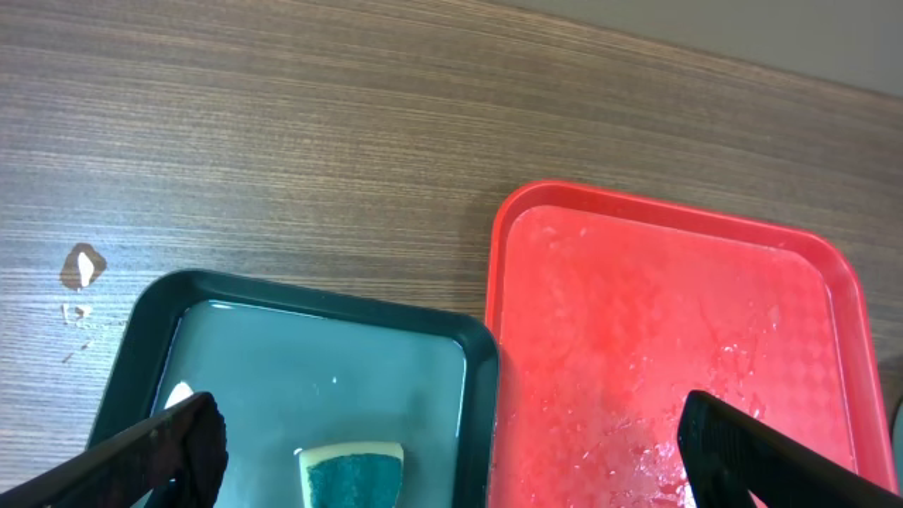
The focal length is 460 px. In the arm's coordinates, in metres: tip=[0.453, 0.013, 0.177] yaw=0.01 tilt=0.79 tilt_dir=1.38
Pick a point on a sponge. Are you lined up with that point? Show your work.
Sponge: at (349, 470)
Where the gripper would land if lowered straight down: (386, 406)
Gap right in the image ~ -0.019 m
Gap up in the image ~ -0.031 m
Image right, in the arm's axes = (cos(yaw), sin(yaw)) = (cos(0.01), sin(0.01)) = (1.000, 0.010)
Image up, in the arm's axes = (-sin(yaw), cos(yaw)) = (-0.010, 1.000)
Move = gap right * image right + gap up * image up = -0.019 * (1.000, 0.010) + (-0.031) * (-0.010, 1.000) = (-0.019, -0.031) m
New position = tip + move = (0.453, 0.013) + (-0.019, -0.031) = (0.434, -0.018) m
Length of the move = sqrt((-0.019)**2 + (-0.031)**2) = 0.036 m
Lined up (within 0.02 m)? 0.036 >= 0.02, so no
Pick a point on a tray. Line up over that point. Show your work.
Tray: at (328, 367)
Where the gripper would land if lowered straight down: (386, 406)
Gap right in the image ~ -0.035 m
Gap up in the image ~ 0.021 m
Image right, in the arm's axes = (cos(yaw), sin(yaw)) = (cos(0.01), sin(0.01)) = (1.000, 0.010)
Image up, in the arm's axes = (-sin(yaw), cos(yaw)) = (-0.010, 1.000)
Move = gap right * image right + gap up * image up = -0.035 * (1.000, 0.010) + 0.021 * (-0.010, 1.000) = (-0.035, 0.021) m
New position = tip + move = (0.453, 0.013) + (-0.035, 0.021) = (0.418, 0.034) m
Length of the move = sqrt((-0.035)**2 + 0.021**2) = 0.041 m
Lined up before moving (within 0.02 m)? 0.041 >= 0.02, so no
